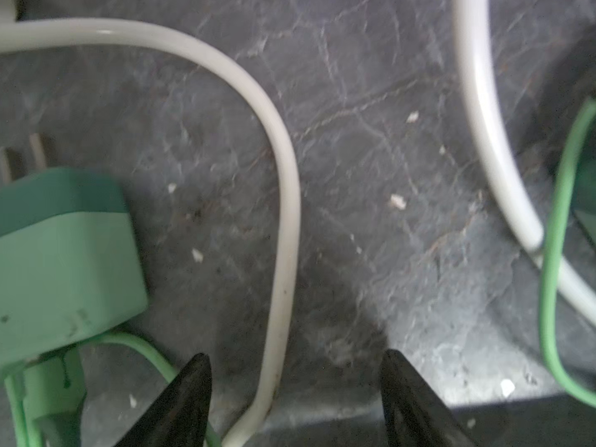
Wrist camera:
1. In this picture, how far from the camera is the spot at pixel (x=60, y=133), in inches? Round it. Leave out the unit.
4
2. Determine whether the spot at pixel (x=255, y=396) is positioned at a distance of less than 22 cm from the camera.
Yes.
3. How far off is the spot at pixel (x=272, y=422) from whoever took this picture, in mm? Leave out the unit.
104
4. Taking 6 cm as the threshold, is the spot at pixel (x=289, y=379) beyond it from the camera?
Yes.
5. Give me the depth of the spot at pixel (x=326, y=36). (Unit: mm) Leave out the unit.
92
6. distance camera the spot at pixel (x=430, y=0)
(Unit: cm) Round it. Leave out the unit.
9
